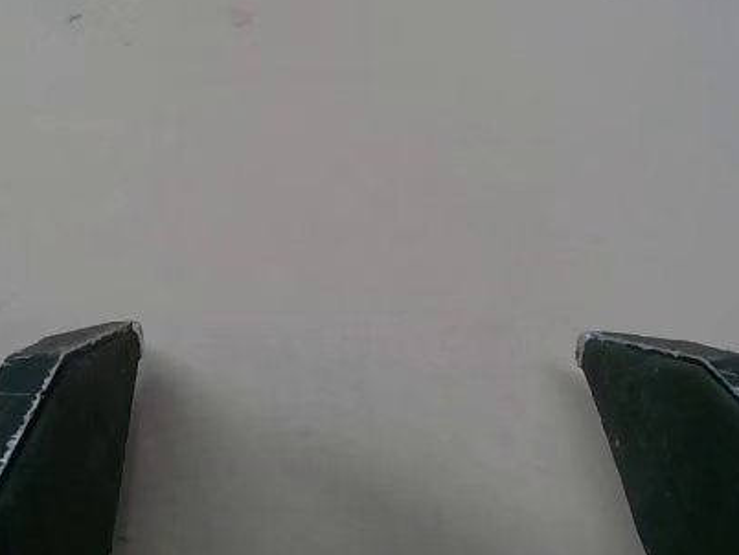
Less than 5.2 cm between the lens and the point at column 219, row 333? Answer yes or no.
No.
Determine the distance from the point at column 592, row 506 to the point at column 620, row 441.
Approximately 1.4 cm.
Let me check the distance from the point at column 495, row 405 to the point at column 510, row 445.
Approximately 0.6 cm.
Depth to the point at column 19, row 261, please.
Approximately 11.4 cm.
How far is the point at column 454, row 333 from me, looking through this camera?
Approximately 11.3 cm.
